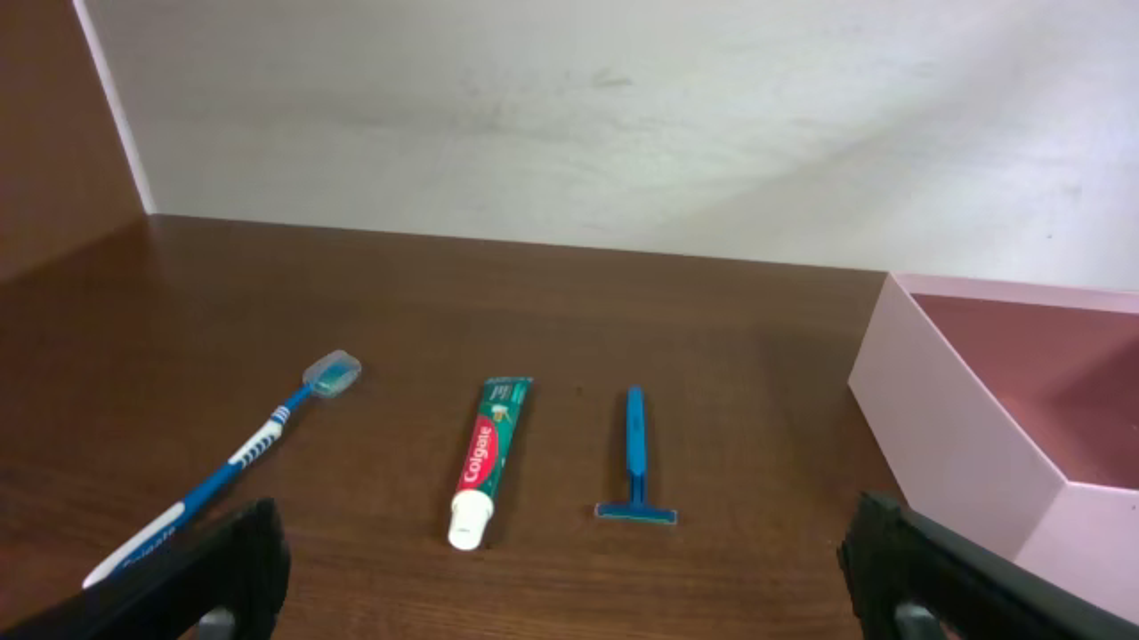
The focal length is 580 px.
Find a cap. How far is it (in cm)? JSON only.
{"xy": [472, 507], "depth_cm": 28.6}
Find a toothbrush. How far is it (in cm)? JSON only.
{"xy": [333, 372], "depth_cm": 39.1}
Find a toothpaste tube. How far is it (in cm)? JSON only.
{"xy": [504, 390], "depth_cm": 38.1}
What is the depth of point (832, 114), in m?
0.54
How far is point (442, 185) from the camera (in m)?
0.61
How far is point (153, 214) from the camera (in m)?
0.66
